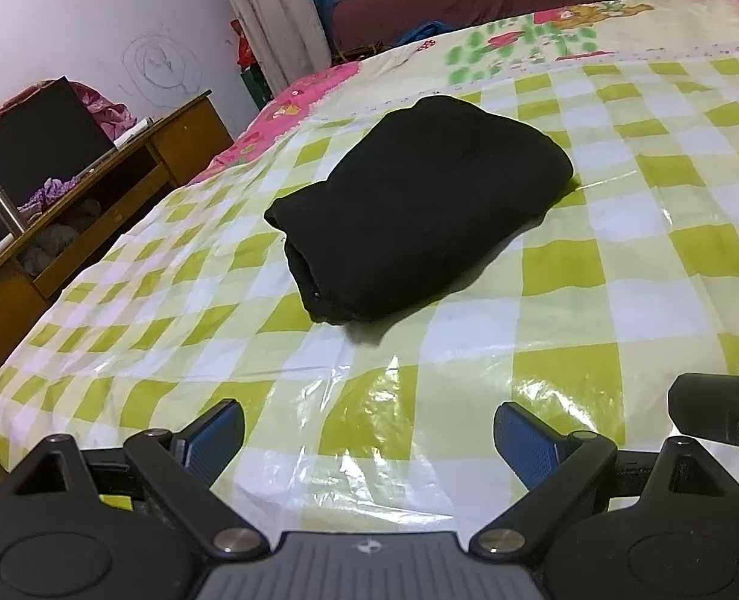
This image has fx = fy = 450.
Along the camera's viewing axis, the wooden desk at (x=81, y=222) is 121.4 cm out.
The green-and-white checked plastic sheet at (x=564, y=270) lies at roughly 27.4 cm from the camera.
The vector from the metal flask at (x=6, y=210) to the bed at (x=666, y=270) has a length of 146.7 cm.
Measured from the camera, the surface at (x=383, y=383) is 26.2 cm away.
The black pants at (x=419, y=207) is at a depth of 33.8 cm.
